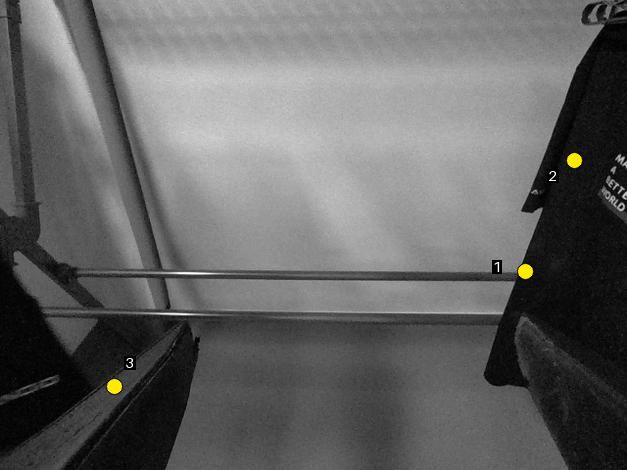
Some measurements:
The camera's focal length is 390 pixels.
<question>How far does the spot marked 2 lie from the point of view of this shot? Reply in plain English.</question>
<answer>It's about 64.2 cm away.</answer>
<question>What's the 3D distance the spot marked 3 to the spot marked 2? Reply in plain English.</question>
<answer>Just about 75.4 cm.</answer>
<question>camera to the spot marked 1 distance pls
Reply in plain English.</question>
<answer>76.8 cm.</answer>
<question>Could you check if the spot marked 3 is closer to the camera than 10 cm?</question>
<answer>Yes</answer>
